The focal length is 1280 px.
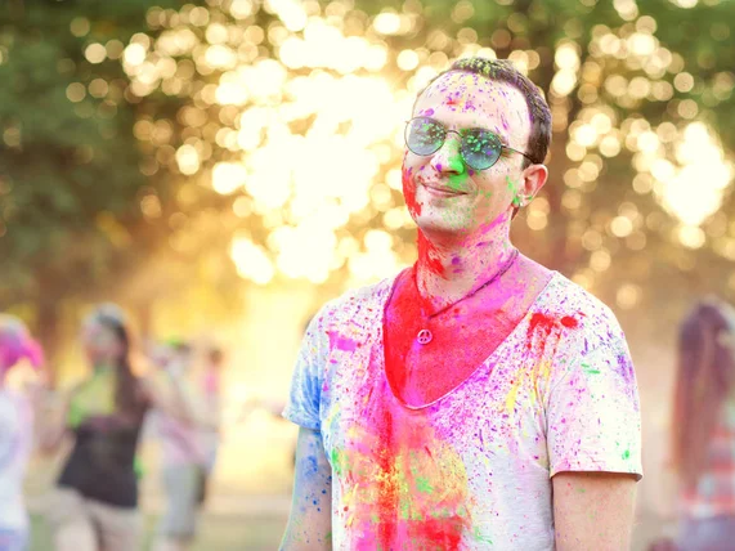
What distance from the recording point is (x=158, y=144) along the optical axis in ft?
67.3

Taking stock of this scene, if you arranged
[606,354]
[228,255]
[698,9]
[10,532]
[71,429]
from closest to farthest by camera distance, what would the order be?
[606,354] → [10,532] → [71,429] → [698,9] → [228,255]

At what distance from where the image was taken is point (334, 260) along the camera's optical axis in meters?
18.4

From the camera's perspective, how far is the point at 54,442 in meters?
8.21

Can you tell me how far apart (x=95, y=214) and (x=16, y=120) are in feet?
8.19

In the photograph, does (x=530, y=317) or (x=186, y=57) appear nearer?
(x=530, y=317)

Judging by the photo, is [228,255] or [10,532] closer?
[10,532]

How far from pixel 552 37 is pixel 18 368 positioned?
420 inches

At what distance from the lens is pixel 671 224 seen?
1838cm

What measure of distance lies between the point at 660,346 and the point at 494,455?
21.6m

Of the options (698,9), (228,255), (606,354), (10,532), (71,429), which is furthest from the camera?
(228,255)

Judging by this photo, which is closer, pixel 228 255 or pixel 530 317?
pixel 530 317

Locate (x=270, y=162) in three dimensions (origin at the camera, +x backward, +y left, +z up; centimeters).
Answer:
(-1906, 144, 167)

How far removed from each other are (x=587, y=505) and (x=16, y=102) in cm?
1740

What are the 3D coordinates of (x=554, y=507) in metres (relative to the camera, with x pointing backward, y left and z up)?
(-2.25, -0.33, -0.41)

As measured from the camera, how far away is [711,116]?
57.7ft

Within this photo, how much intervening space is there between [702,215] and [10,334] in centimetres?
1356

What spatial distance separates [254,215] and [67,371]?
1780 cm

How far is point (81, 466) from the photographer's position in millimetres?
7857

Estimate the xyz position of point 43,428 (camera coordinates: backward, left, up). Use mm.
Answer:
(-8426, 2130, -1002)

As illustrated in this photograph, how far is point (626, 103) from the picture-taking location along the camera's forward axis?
60.0ft

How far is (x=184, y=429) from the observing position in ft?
31.3

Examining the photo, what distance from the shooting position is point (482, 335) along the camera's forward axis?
2403 mm
